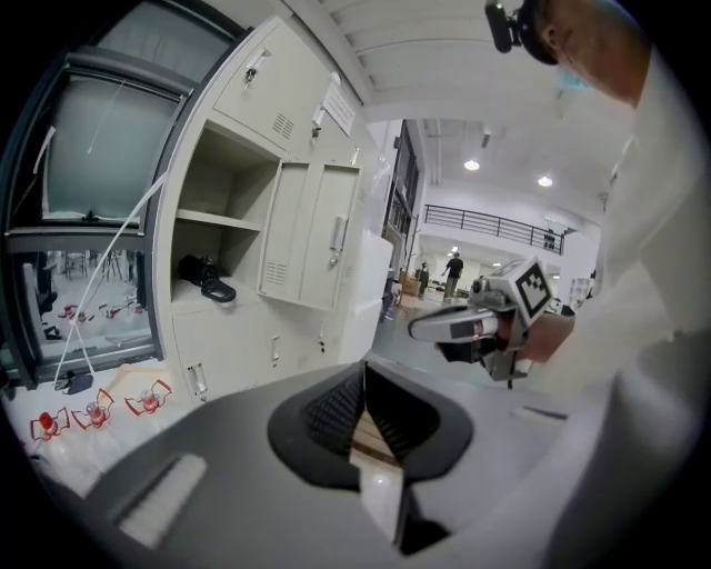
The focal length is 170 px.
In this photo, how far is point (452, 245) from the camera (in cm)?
568.4

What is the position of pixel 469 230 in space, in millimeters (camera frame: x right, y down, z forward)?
(4096, -1936, 5336)

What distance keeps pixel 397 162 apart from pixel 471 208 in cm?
383.8

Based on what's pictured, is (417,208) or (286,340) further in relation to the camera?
(417,208)

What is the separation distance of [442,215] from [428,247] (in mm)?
1391

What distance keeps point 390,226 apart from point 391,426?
2.899m

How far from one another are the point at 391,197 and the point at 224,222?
3552 millimetres

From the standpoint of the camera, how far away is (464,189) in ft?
17.079

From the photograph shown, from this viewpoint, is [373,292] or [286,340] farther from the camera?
[373,292]

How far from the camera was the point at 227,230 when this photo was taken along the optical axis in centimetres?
59.8

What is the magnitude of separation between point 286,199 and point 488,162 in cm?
612.2

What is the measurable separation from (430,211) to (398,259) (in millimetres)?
4453

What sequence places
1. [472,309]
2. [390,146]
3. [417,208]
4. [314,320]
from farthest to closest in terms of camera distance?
[417,208]
[390,146]
[314,320]
[472,309]

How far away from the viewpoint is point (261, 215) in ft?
1.596

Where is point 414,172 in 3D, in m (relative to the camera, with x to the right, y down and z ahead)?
(1.897, -3.661, 4.801)

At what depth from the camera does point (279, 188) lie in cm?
44.0

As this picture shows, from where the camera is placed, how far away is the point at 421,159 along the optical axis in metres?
4.537

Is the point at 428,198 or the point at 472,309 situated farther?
the point at 428,198

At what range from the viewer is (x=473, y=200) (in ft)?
16.738

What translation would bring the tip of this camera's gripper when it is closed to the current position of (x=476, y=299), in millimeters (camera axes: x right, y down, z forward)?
(159, -31, 97)

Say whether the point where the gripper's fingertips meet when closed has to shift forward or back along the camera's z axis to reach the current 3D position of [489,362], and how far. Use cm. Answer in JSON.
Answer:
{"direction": "forward", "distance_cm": 6.2}

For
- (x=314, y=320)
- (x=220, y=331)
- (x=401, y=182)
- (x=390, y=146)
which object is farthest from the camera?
(x=401, y=182)

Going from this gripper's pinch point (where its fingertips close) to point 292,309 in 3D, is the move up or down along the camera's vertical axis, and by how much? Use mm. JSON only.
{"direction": "down", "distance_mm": 48}

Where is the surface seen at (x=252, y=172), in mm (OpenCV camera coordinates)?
(-400, -423, 511)

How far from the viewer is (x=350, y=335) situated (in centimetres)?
108.8

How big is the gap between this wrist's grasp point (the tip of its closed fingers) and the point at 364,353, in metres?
1.430

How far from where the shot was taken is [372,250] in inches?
44.01
